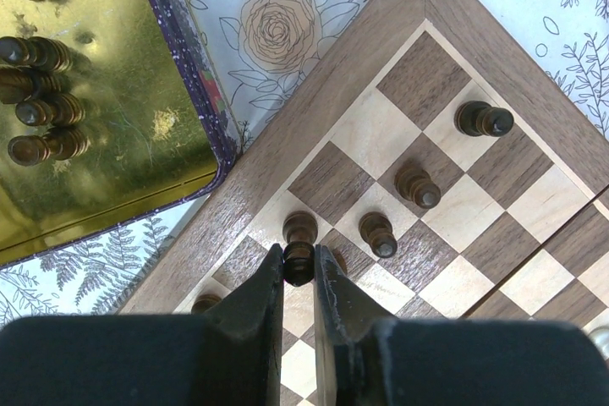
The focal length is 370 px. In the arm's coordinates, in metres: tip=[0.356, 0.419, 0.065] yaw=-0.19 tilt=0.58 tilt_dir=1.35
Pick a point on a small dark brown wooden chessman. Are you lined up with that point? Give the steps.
Small dark brown wooden chessman: pixel (482, 120)
Where the gripper would land: (300, 226)
Offset right in the image: about 0.073 m
Offset up in the image: about 0.052 m
Image right, in the arm's axes = (cos(yaw), sin(yaw)) = (cos(-0.19), sin(-0.19)) = (0.982, -0.189)
Image up, in the arm's axes = (-sin(yaw), cos(yaw)) = (0.189, 0.982)
Move = offset right * image right + offset up * image up = 0.073 * (0.982, -0.189) + 0.052 * (0.189, 0.982) = (0.082, 0.037) m
Goal = tip + move = (0.356, 0.419) + (0.082, 0.037) = (0.438, 0.456) m
Distance to move = sqrt(0.082^2 + 0.037^2) = 0.090 m
Lined up (within 0.02 m)? 0.090 >= 0.02, so no
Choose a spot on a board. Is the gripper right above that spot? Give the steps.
Board: pixel (363, 123)
Where the gripper would land: (300, 226)
Offset right in the image: about 0.029 m
Offset up in the image: about 0.048 m
Image right, in the arm's axes = (cos(yaw), sin(yaw)) = (cos(-0.19), sin(-0.19)) = (0.982, -0.189)
Image up, in the arm's axes = (-sin(yaw), cos(yaw)) = (0.189, 0.982)
Move = offset right * image right + offset up * image up = 0.029 * (0.982, -0.189) + 0.048 * (0.189, 0.982) = (0.038, 0.042) m
Goal = tip + move = (0.356, 0.419) + (0.038, 0.042) = (0.394, 0.461) m
Distance to move = sqrt(0.038^2 + 0.042^2) = 0.057 m
Lined up (within 0.02 m)? 0.057 >= 0.02, so no
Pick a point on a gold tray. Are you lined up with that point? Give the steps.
Gold tray: pixel (16, 209)
Where the gripper would land: (300, 226)
Offset right in the image: about -0.154 m
Offset up in the image: about 0.004 m
Image right, in the arm's axes = (cos(yaw), sin(yaw)) = (cos(-0.19), sin(-0.19)) = (0.982, -0.189)
Image up, in the arm's axes = (-sin(yaw), cos(yaw)) = (0.189, 0.982)
Move = offset right * image right + offset up * image up = -0.154 * (0.982, -0.189) + 0.004 * (0.189, 0.982) = (-0.150, 0.033) m
Goal = tip + move = (0.356, 0.419) + (-0.150, 0.033) = (0.206, 0.452) m
Distance to move = sqrt((-0.150)^2 + 0.033^2) = 0.154 m
Lined up (within 0.02 m)? 0.154 >= 0.02, so no
